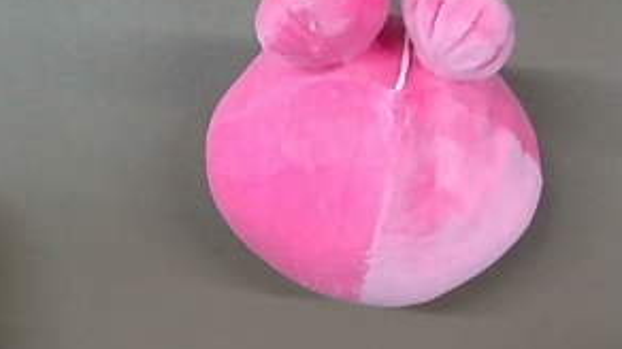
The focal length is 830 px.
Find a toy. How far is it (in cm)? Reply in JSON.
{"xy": [373, 164], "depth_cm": 39.7}
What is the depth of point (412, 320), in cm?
55.4
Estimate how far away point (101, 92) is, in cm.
53.4
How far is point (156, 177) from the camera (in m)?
0.543
